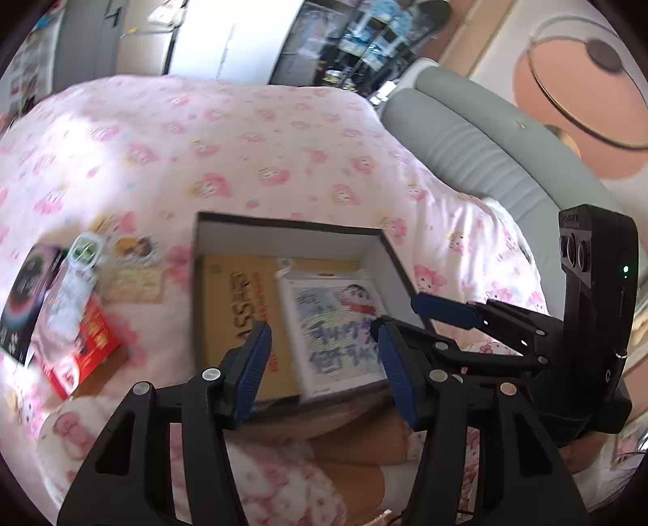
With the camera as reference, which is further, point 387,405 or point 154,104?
point 154,104

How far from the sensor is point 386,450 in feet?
0.766

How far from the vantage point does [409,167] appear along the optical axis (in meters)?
0.716

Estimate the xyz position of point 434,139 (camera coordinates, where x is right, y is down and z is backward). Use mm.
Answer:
(518, -587, -947)

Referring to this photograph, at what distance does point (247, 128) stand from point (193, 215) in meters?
0.410

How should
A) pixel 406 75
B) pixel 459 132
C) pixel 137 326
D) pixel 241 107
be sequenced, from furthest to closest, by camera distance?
pixel 406 75
pixel 459 132
pixel 241 107
pixel 137 326

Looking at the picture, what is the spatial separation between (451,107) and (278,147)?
3.044 feet

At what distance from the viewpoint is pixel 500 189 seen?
2.367 feet

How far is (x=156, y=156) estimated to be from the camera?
403 mm

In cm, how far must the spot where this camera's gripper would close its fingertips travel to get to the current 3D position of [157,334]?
23.2

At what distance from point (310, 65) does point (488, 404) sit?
2.123 meters

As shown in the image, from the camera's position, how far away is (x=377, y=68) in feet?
5.014

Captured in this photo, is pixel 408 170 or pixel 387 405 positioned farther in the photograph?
pixel 408 170

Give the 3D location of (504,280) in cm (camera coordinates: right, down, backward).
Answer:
(44.1, 3.0, -47.9)

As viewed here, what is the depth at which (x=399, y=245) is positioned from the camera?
527 millimetres

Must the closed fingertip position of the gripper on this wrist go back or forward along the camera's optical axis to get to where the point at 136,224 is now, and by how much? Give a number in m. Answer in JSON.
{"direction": "forward", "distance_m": 0.178}

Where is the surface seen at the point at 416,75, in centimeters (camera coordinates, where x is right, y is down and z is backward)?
(55.3, -111.9, -104.7)

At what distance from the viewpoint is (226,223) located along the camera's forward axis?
0.272 m

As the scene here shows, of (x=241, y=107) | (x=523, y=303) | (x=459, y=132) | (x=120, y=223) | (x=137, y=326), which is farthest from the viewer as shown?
(x=459, y=132)

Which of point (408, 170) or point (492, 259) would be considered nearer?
point (492, 259)

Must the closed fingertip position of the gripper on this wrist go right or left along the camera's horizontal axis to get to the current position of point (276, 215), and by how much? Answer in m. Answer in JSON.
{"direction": "left", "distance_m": 0.080}

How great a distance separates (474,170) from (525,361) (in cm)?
99.6

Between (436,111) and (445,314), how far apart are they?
4.028 feet

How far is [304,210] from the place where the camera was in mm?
483

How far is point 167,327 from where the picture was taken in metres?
0.256

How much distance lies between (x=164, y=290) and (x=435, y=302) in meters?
0.310

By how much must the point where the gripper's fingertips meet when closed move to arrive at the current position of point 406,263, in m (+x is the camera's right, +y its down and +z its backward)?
(0.176, -0.043, -0.366)
